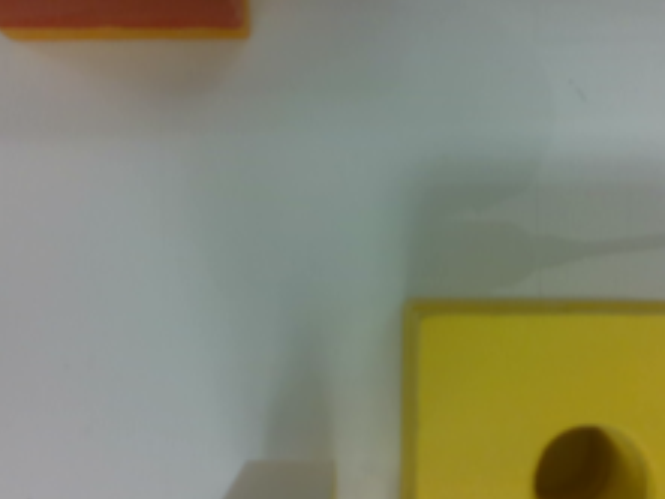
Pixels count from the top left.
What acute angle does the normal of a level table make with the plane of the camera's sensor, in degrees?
90
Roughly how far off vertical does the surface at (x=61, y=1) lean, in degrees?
1
